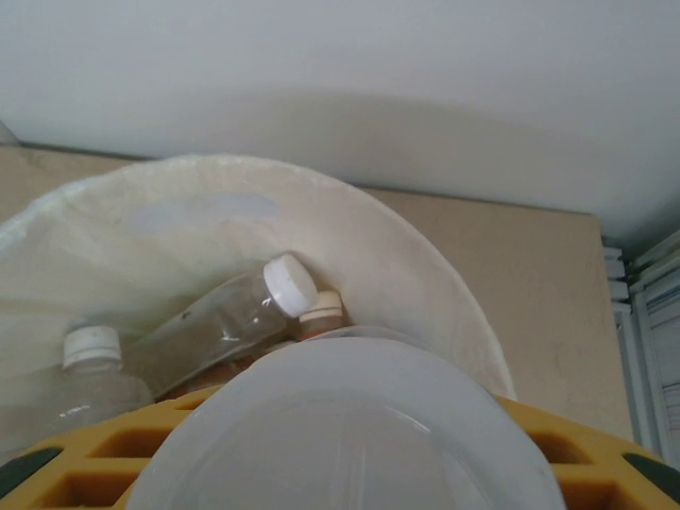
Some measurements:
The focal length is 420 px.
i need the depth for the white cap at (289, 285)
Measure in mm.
Somewhere near 266 mm.

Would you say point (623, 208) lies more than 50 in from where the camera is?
No.

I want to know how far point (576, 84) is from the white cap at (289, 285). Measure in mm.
approx 335 mm

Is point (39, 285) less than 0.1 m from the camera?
No.

